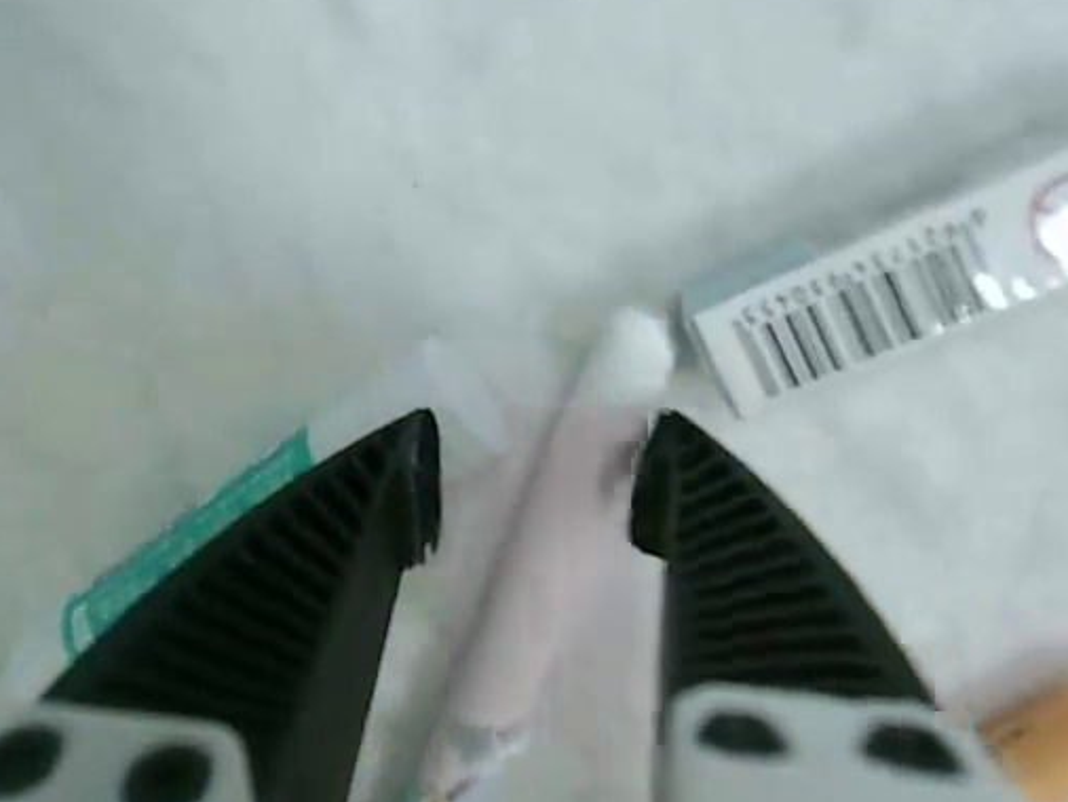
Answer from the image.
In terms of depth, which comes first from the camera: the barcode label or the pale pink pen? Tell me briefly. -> The barcode label, it seems.
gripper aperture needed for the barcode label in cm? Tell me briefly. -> The barcode label: about 1.3 centimetres.
